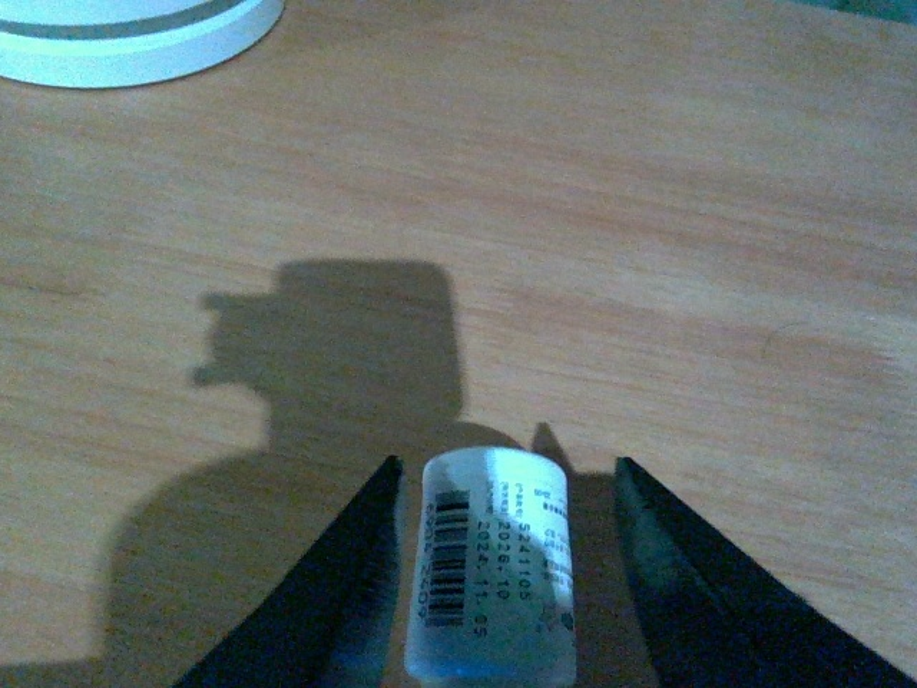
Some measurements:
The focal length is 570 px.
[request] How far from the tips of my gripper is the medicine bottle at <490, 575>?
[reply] about 1.7 centimeters
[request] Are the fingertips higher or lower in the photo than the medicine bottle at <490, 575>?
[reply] higher
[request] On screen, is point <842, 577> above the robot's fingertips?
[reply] no
